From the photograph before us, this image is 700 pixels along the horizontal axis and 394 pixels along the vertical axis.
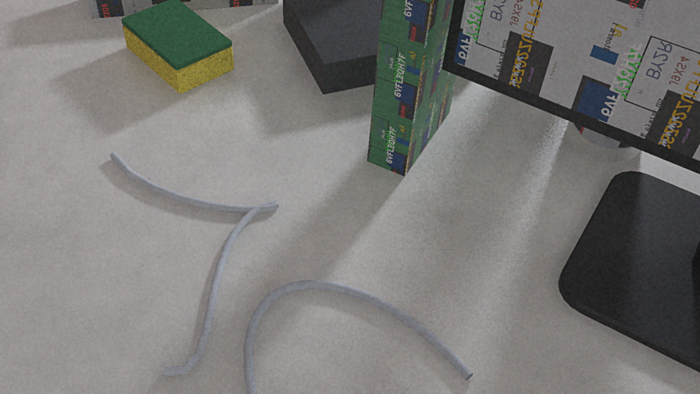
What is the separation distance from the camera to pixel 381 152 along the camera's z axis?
62.4 cm

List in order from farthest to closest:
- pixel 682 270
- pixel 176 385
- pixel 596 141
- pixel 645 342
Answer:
pixel 596 141
pixel 682 270
pixel 645 342
pixel 176 385

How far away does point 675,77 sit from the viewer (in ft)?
1.552

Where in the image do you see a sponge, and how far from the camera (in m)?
[178,44], 0.687 m

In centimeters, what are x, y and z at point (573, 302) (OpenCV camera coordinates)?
(16.6, 7.9, 53.9)

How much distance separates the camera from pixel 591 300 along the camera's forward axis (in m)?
0.538

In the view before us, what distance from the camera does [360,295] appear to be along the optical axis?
53.6 centimetres

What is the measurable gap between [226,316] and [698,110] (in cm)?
35.3

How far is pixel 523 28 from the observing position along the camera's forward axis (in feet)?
1.680

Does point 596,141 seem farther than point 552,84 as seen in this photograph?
Yes

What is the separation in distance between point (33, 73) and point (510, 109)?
463 mm

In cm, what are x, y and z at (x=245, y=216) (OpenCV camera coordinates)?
(-8.4, 1.6, 58.2)

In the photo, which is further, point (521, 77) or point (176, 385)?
point (521, 77)

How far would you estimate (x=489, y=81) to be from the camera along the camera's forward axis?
21.94 inches

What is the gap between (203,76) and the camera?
69.6 cm

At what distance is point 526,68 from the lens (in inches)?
20.90

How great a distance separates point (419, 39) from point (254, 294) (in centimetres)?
22.3

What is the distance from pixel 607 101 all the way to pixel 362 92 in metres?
0.261
